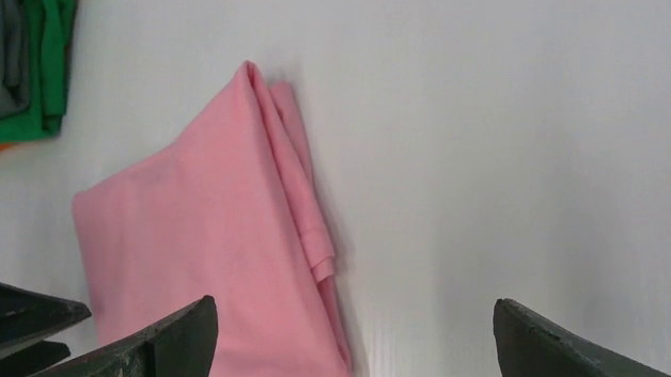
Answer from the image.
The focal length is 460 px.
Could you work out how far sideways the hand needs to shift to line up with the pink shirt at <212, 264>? left by 10.9 centimeters
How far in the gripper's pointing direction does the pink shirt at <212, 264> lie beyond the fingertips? 12.7 centimeters
